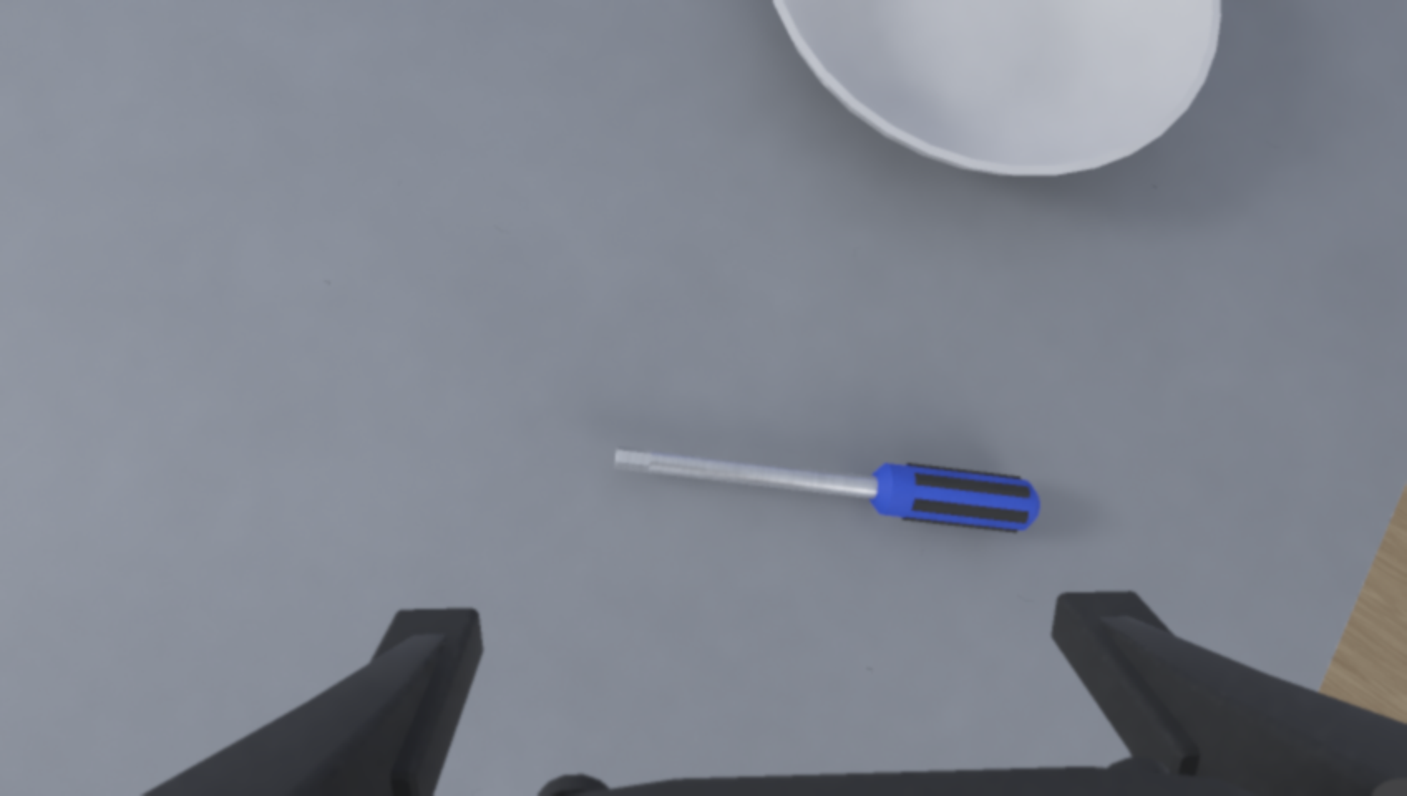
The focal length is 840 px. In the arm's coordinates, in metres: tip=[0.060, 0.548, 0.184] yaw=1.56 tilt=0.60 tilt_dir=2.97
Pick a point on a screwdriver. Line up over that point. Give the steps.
Screwdriver: pixel (881, 488)
Where the gripper would land if lowered straight down: (666, 612)
Error right in the image ≈ 0.063 m
Error up in the image ≈ 0.035 m
Image right, in the arm's axes = (cos(yaw), sin(yaw)) = (cos(1.56), sin(1.56)) = (0.011, 1.000)
Image up, in the arm's axes = (-sin(yaw), cos(yaw)) = (-1.000, 0.011)
Move = error right · image right + error up · image up = 0.063 · (0.011, 1.000) + 0.035 · (-1.000, 0.011) = (-0.034, 0.063) m
Goal = tip + move = (0.060, 0.548) + (-0.034, 0.063) = (0.026, 0.611) m
Length of the move = √((-0.034)² + 0.063²) = 0.072 m
Lined up before the move (within 0.02 m)? 0.072 ≥ 0.02, so no
